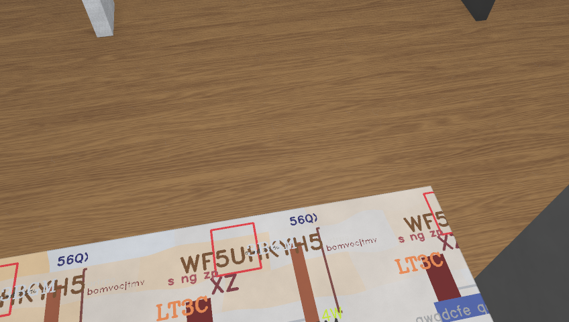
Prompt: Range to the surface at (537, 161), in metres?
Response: 1.57

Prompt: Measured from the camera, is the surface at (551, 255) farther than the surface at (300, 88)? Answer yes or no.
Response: no

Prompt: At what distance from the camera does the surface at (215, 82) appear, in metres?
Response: 1.77

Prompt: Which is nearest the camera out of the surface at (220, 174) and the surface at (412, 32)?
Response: surface at (220, 174)

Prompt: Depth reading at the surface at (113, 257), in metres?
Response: 0.49

